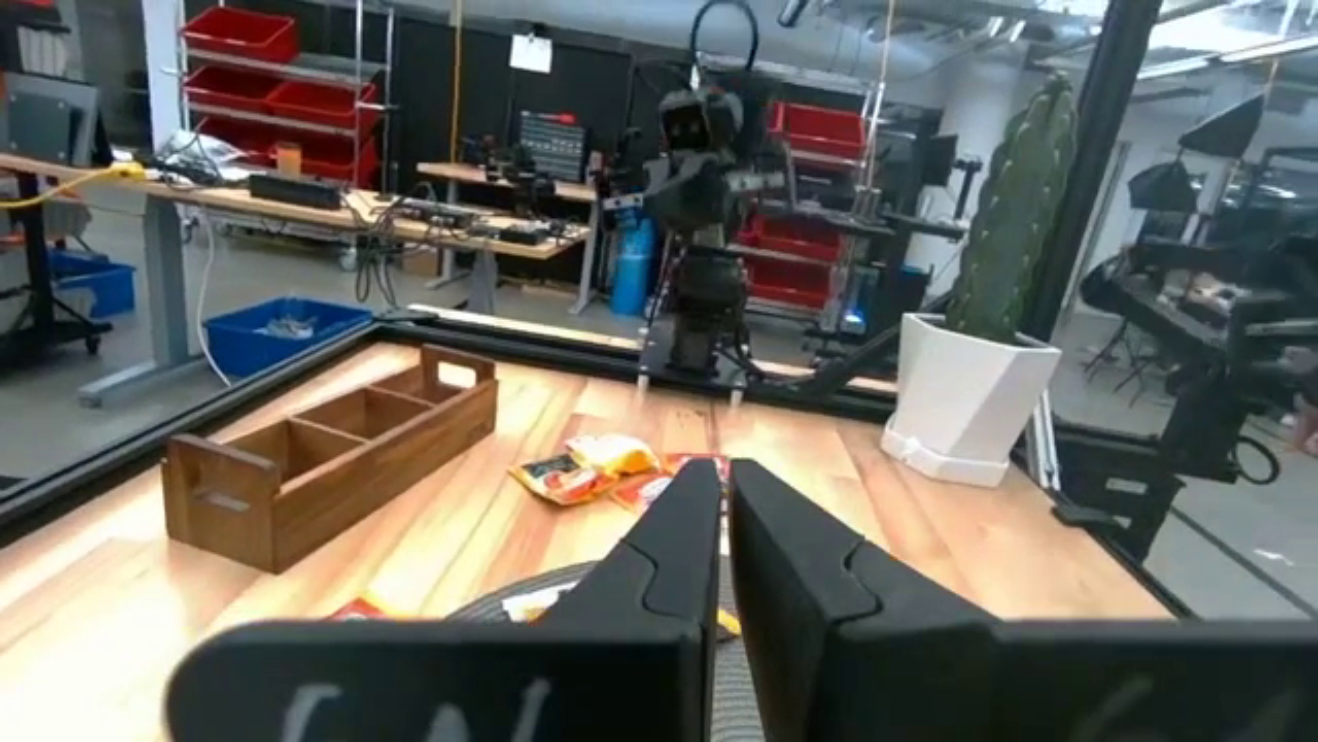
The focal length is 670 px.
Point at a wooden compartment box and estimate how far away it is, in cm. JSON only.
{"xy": [272, 491], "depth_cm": 35.7}
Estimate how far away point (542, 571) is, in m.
0.408
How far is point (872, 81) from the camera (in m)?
4.606
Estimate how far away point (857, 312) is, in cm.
437.0
